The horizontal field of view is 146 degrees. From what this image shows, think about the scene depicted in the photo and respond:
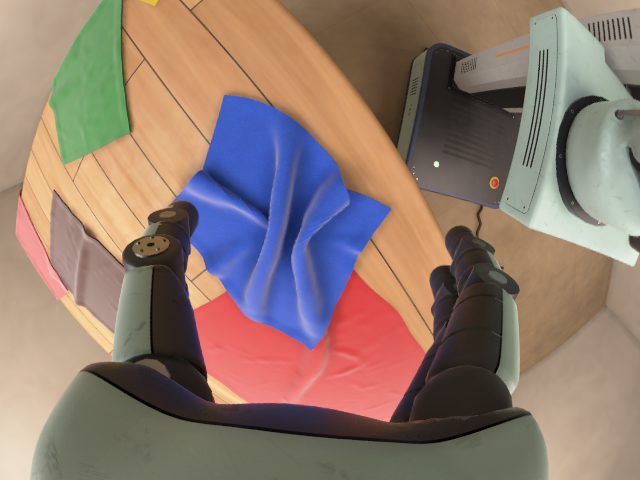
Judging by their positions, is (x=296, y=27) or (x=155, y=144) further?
(x=155, y=144)

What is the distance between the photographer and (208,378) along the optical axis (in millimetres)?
546

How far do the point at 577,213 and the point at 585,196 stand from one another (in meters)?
0.048

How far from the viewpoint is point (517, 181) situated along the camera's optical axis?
0.849 feet

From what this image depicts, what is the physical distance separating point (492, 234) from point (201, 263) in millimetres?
1373

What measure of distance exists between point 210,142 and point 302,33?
0.192 m

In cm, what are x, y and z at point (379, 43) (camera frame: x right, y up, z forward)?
(24.9, 82.3, 80.7)

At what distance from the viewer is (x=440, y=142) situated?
744 mm

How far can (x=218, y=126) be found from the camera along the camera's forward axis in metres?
0.292

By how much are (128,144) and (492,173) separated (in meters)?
1.074

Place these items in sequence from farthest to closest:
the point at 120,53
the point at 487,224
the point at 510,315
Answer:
1. the point at 487,224
2. the point at 120,53
3. the point at 510,315

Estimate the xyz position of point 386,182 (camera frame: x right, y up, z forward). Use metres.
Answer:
(0.089, 0.077, 0.324)

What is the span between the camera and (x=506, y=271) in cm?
124.6

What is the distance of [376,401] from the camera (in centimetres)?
55.5

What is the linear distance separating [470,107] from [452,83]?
0.364ft

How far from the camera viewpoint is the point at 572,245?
1.146 m

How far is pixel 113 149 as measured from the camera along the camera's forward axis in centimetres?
30.6

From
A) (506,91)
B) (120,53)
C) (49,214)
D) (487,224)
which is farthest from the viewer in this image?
(487,224)

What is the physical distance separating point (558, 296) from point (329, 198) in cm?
222.7

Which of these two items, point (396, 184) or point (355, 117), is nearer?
point (355, 117)

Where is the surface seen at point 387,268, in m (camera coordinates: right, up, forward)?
(0.105, -0.044, 0.380)

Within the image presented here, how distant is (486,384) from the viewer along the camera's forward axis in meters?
0.039

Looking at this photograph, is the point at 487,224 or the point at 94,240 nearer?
the point at 94,240
